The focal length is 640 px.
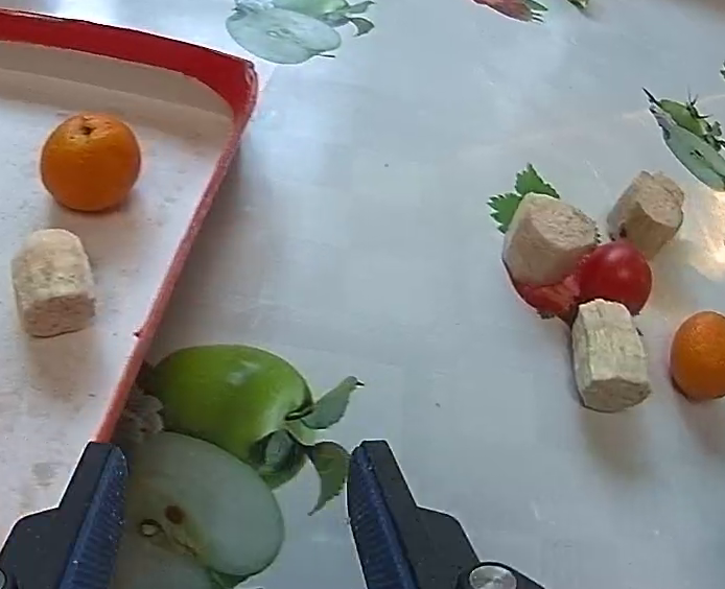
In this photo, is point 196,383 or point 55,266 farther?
point 196,383

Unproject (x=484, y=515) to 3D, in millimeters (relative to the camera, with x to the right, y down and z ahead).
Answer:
(40, 68, 191)

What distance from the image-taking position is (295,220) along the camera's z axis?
24.1 cm

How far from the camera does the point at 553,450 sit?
21.2 cm

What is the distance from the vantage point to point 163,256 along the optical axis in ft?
0.686

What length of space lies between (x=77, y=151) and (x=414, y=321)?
0.129 metres

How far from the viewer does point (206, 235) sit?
225 millimetres

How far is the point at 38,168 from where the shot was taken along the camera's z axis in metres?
0.217

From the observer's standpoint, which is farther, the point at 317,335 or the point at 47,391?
the point at 317,335

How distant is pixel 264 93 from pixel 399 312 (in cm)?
12.7

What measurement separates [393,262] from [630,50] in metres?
0.325

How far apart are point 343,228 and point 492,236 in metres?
0.065

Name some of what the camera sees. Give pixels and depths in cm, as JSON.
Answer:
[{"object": "tray", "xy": [200, 55], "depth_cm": 24.5}]

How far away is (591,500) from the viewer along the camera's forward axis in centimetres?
20.4

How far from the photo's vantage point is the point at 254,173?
250mm

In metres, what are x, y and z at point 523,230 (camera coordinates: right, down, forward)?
(0.062, -0.024, 0.241)

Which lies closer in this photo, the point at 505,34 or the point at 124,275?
the point at 124,275

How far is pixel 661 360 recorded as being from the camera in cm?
25.2
